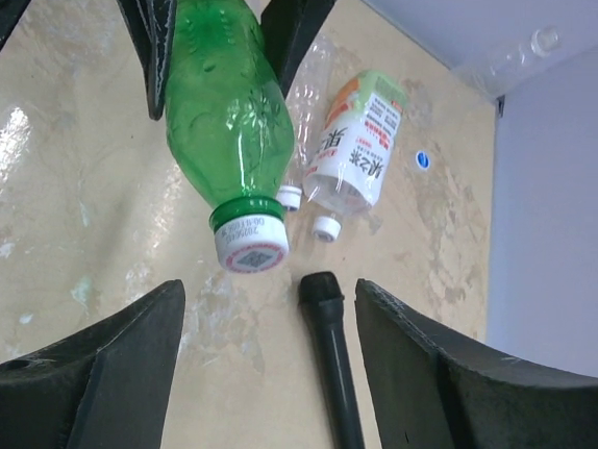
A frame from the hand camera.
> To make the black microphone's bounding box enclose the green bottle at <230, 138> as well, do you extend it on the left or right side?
left
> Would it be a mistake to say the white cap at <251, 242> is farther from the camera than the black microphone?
yes
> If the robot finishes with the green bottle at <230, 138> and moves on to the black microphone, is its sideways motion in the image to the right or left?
right
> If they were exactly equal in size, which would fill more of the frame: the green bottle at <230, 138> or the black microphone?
the green bottle
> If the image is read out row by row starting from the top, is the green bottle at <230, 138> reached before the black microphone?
yes
